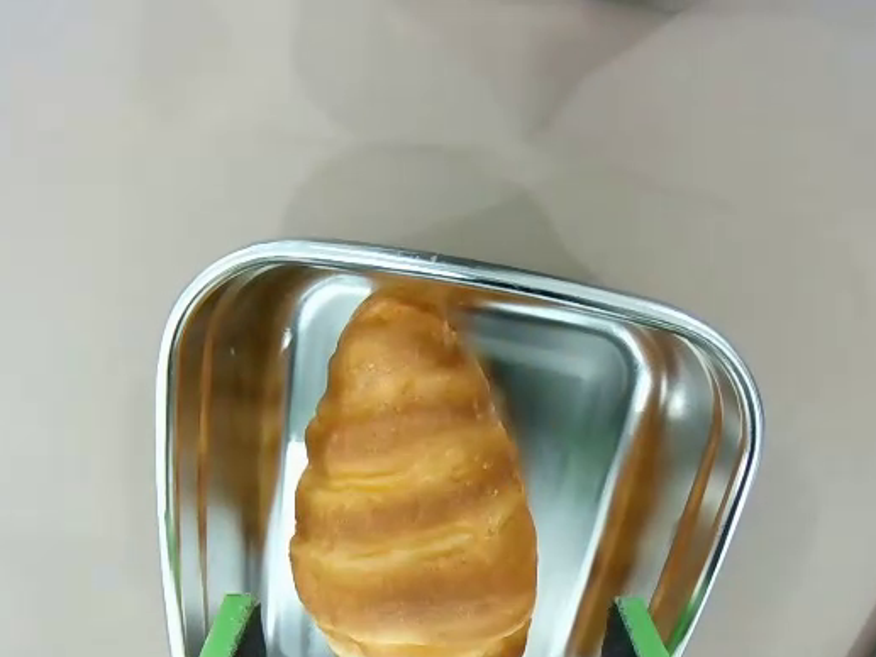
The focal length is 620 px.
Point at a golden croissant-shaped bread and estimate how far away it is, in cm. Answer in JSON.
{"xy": [412, 552], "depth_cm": 14.5}
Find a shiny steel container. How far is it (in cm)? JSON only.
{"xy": [631, 405], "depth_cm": 16.9}
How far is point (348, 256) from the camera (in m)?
0.11
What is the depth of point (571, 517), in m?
0.18
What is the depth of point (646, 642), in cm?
10.8
